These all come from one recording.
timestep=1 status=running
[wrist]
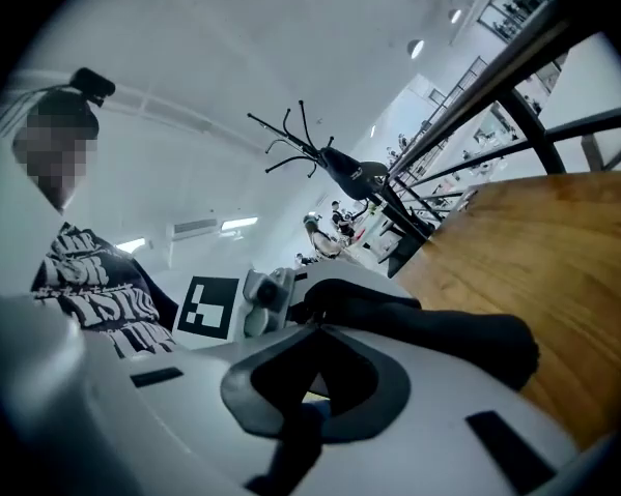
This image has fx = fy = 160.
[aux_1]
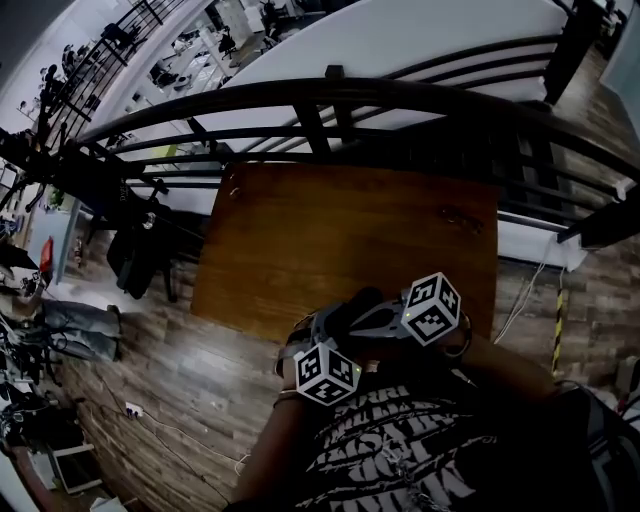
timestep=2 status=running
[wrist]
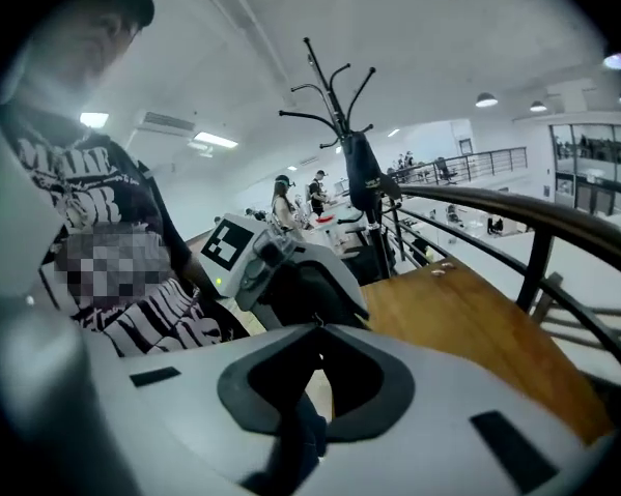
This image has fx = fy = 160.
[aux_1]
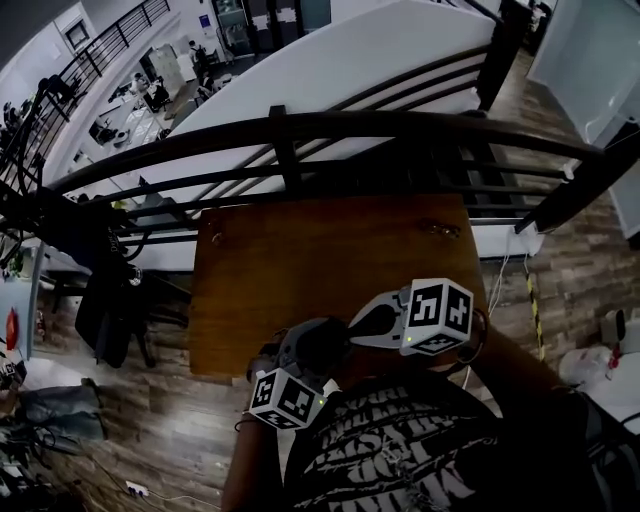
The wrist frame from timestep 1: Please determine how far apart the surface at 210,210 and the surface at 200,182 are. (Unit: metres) They're about 0.78m apart.
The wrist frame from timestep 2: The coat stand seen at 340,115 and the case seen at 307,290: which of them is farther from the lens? That's the coat stand.
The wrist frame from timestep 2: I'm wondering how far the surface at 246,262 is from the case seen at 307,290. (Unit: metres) Looks like 0.07m.
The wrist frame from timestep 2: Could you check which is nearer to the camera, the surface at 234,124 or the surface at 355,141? The closer one is the surface at 355,141.
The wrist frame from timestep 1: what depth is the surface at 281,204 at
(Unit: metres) That's 4.94m.
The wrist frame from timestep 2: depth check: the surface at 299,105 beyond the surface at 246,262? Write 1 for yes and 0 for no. 1
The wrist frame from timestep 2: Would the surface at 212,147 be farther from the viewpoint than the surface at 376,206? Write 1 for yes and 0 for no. 1
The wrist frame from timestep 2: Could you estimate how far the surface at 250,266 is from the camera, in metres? That's 0.17m.
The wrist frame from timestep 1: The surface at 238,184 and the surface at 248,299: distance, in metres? Roughly 3.84m in a straight line.
